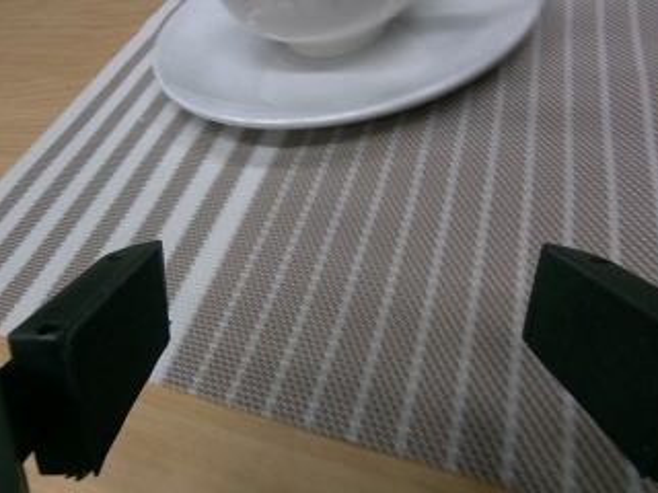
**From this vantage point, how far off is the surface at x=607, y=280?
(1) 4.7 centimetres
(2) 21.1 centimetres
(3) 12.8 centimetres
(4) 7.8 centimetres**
4

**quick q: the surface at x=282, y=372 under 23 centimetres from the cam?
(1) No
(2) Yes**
2

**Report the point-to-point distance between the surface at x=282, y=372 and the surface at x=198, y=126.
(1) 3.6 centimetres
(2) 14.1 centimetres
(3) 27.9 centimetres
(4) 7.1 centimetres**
2

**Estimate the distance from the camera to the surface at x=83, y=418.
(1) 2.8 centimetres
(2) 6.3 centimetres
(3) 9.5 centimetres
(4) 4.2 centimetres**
2

